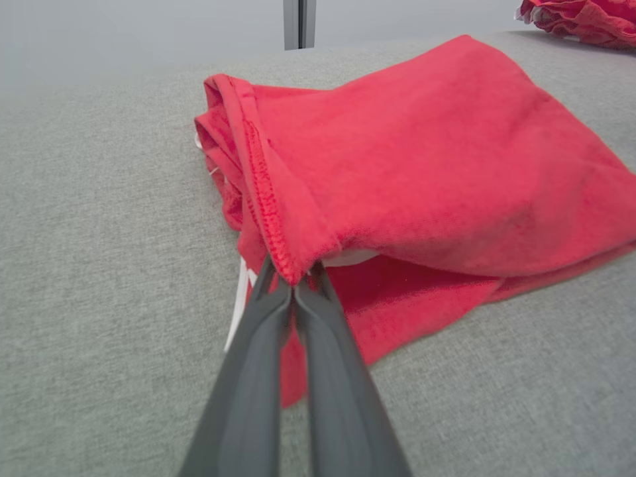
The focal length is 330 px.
### Can you tell if the surface at column 514, row 42 is more than 75 centimetres away from the camera?
(A) Yes (B) No
B

### Can you tell if the surface at column 602, row 427 is more than 9 centimetres away from the camera?
(A) Yes (B) No
A

### Can you tell if the surface at column 477, row 57 is more than 10 centimetres away from the camera?
(A) Yes (B) No
A

### Can you tell if the surface at column 271, row 48 is more than 40 centimetres away from the camera?
(A) Yes (B) No
A

### Can you tell if the surface at column 516, row 254 is more than 6 centimetres away from the camera?
(A) No (B) Yes
B

